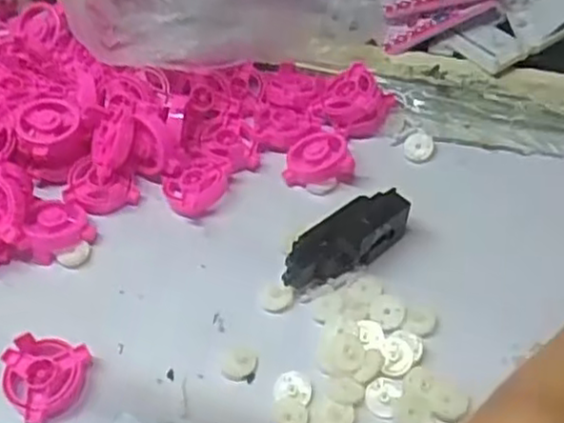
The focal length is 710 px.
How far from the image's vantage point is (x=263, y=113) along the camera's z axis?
1.927ft

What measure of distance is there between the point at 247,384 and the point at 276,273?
0.08 meters

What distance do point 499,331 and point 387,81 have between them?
0.23m

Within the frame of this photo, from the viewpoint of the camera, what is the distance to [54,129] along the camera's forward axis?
533 mm

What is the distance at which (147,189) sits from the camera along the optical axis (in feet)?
1.82

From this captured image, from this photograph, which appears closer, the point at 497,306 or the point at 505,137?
the point at 497,306

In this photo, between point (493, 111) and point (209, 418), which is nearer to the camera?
point (209, 418)

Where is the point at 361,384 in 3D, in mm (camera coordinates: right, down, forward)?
(49, 106, 433)

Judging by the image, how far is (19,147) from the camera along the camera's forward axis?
1.751 ft

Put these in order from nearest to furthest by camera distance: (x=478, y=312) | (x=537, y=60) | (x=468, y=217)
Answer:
(x=478, y=312)
(x=468, y=217)
(x=537, y=60)

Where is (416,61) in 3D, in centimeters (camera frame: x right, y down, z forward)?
(11.6, -12.9, 61.0)

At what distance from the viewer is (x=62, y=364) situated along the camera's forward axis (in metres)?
0.44

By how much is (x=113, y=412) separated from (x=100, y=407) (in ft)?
0.03

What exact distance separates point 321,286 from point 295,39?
0.23 m

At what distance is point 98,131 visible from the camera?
1.785ft

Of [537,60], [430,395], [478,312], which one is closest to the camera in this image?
[430,395]

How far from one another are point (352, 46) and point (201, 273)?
0.24m

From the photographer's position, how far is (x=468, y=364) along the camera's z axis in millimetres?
448

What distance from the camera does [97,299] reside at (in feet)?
1.61

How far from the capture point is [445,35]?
2.041 feet

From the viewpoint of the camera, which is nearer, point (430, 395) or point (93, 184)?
point (430, 395)

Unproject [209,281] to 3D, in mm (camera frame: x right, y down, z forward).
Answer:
(-51, 49, 495)

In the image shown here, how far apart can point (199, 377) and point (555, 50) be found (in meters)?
0.40
